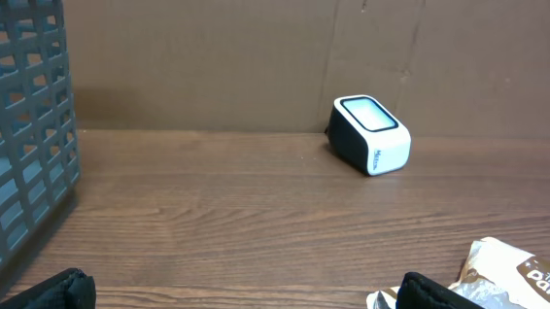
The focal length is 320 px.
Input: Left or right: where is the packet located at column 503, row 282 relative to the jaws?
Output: right
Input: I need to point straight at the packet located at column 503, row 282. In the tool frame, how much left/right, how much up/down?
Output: right: 22.1 centimetres / down: 12.3 centimetres
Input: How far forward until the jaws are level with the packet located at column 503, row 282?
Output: 12.5 centimetres
